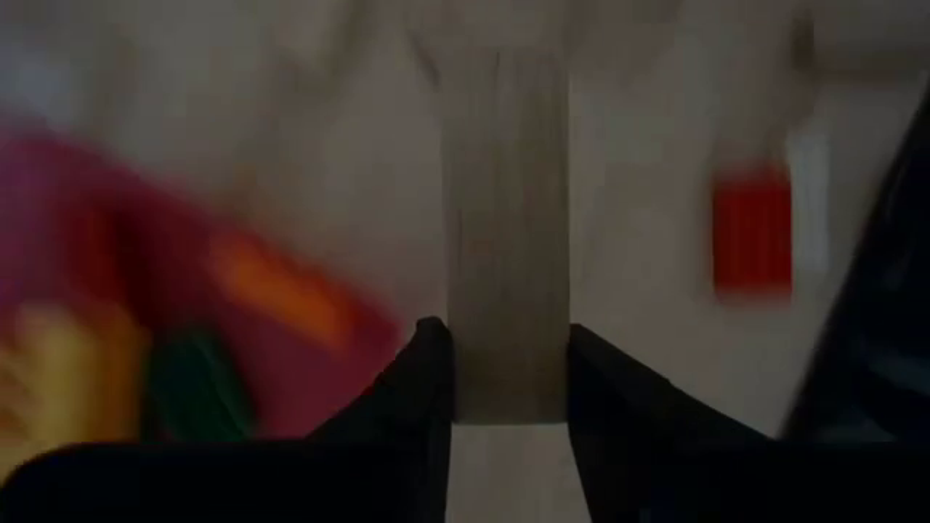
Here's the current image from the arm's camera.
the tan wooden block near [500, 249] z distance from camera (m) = 0.098
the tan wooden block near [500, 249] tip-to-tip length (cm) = 7.8
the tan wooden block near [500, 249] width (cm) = 2.5
